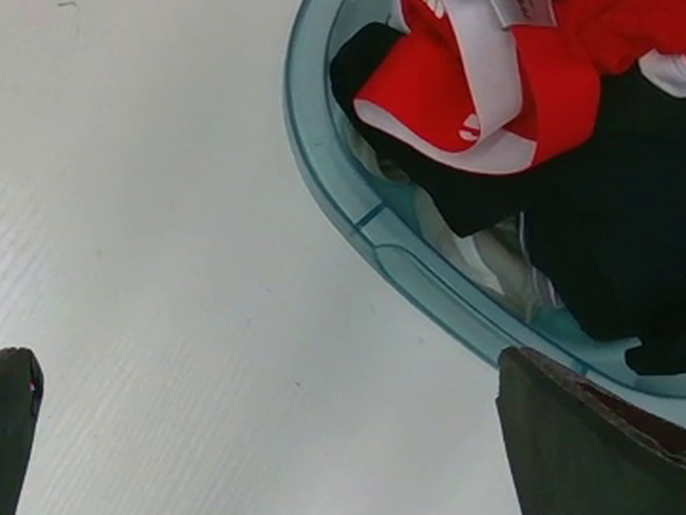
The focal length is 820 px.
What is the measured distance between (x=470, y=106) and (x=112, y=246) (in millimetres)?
172

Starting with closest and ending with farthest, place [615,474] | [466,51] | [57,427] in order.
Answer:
1. [615,474]
2. [466,51]
3. [57,427]

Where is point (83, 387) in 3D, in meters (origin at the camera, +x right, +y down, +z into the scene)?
(-0.119, 0.060, 0.363)

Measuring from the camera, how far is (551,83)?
0.987ft

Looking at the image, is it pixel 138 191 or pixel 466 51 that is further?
pixel 138 191

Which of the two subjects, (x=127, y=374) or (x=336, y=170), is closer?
(x=336, y=170)

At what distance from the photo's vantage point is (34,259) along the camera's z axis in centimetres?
36.6

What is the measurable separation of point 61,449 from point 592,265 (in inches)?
9.63

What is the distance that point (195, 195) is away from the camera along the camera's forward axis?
1.253ft

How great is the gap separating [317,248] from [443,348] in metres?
0.076

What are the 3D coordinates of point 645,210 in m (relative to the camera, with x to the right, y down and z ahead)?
(0.117, -0.018, 0.329)

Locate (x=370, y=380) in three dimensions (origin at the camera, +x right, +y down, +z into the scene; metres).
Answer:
(0.012, 0.058, 0.384)

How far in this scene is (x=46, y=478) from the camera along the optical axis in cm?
35.5

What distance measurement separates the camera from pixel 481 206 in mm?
343

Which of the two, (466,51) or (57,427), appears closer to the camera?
(466,51)

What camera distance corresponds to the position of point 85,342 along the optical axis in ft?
1.199

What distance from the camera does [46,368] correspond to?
361mm

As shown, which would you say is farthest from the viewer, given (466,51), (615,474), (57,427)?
(57,427)

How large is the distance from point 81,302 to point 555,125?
0.715 feet

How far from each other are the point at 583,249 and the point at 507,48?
0.091 meters

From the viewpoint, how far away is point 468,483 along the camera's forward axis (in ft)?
1.265

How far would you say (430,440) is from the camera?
385 millimetres

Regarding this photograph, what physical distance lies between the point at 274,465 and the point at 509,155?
0.571 ft
